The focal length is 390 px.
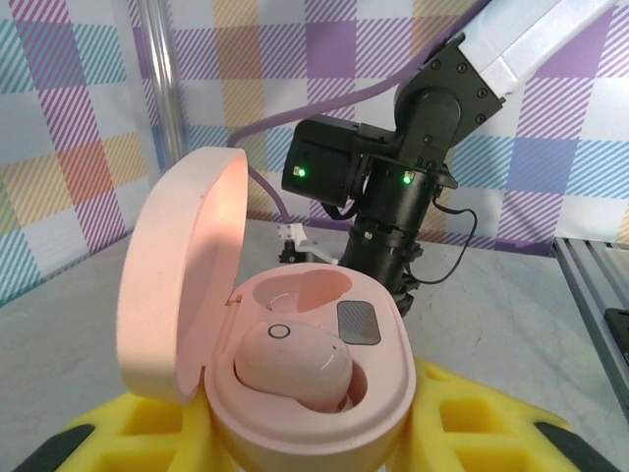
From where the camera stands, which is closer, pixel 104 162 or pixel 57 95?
pixel 57 95

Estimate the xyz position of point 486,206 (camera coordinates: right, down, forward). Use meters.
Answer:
(0.308, -0.054, 0.666)

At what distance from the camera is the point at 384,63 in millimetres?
632

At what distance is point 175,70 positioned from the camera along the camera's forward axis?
757 millimetres

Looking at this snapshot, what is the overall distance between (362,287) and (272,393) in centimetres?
3.9

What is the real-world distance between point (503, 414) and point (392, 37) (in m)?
0.659

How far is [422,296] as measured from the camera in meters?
0.503

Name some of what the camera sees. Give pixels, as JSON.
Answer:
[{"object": "open pink case", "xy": [187, 285]}]

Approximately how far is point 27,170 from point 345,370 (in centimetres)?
64.0

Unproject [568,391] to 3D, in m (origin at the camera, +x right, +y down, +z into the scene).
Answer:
(0.243, 0.144, 0.357)

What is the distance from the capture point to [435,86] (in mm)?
266

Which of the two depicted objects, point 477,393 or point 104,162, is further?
point 104,162

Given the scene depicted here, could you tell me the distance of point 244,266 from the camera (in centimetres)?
58.7

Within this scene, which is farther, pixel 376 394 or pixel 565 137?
pixel 565 137

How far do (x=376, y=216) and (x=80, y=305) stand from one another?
41.6 centimetres

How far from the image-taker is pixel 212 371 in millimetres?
70

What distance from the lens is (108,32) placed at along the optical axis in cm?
64.7

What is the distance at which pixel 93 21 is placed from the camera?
61.8cm
